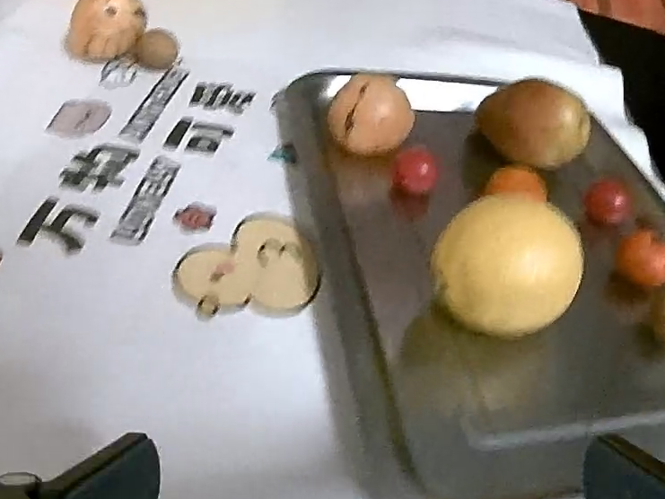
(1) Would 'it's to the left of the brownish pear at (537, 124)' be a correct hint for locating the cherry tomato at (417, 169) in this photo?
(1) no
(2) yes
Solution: 2
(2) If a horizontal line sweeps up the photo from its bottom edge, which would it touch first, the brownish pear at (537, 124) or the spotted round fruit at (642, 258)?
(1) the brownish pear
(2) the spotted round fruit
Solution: 2
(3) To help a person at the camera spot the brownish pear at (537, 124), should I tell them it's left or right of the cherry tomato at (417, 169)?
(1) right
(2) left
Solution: 1
